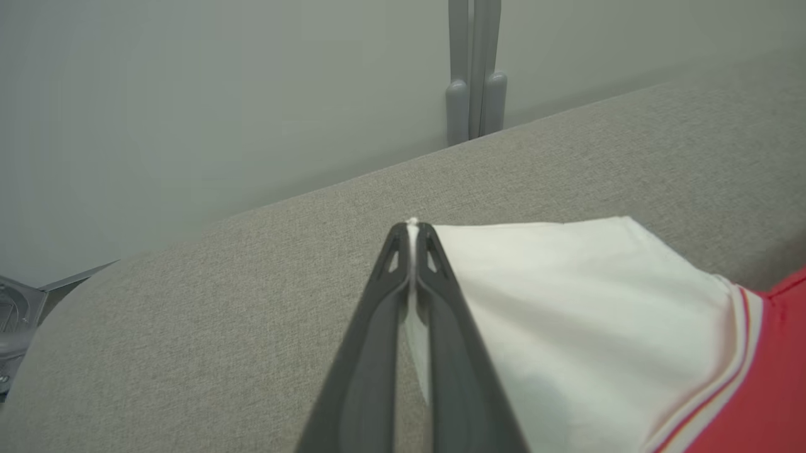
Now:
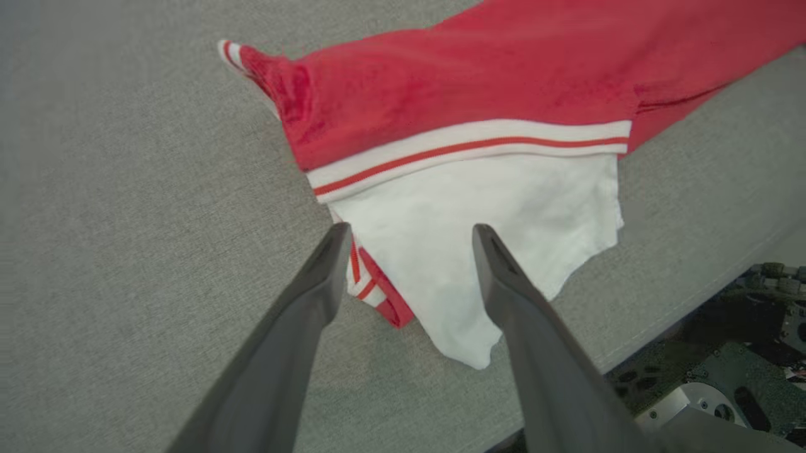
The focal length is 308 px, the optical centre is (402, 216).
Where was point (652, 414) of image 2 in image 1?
out of view
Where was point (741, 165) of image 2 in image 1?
out of view
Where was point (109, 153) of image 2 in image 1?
out of view
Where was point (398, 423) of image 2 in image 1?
out of view
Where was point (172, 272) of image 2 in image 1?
out of view
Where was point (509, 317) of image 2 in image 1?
on the gripper
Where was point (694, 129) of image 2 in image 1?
out of view
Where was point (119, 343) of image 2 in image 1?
out of view
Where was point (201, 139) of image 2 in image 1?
out of view
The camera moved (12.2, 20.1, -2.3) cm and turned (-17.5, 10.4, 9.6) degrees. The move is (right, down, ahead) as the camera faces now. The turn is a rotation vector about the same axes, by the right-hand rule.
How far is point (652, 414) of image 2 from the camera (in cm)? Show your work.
Match in image 1: out of view, so can't triangulate
Estimated depth ≈ 33.2 cm
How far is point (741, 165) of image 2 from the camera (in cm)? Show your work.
Match in image 1: out of view, so can't triangulate
Estimated depth ≈ 19.0 cm
